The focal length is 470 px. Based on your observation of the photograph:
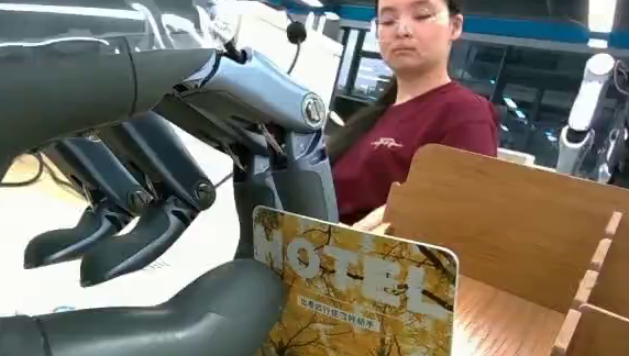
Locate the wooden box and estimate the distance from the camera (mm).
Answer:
(517,241), 227 mm

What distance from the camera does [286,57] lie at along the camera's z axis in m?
0.59

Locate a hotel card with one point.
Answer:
[359,355]

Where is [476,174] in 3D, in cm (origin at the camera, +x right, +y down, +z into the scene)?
(7.9, -0.1, 23.7)

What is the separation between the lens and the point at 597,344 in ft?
0.48

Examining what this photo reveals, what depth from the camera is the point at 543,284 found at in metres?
0.22

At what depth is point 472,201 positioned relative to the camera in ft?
0.78

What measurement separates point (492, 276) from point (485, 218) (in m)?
0.03

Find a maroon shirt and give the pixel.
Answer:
(411, 136)

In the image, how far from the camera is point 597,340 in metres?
0.15

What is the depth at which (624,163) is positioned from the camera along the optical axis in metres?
1.76

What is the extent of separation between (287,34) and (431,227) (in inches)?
14.90

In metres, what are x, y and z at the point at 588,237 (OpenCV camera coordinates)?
(0.120, 0.027, 0.212)

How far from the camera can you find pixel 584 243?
21.3 centimetres

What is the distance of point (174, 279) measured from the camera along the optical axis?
0.27m
